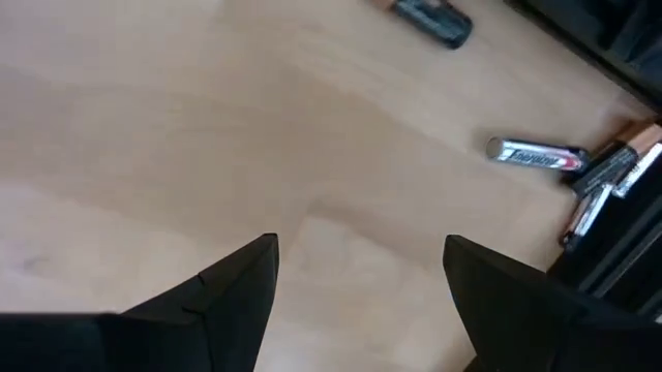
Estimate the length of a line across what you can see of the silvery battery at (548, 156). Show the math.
Actual span ≈ 5.2 cm
Edge pixels: (486, 148), (588, 162)
Span in pixels = √((588 - 486)² + (162 - 148)²) = 103 px
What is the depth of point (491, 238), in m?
0.183
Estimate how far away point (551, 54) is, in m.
0.145
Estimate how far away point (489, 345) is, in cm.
8.2
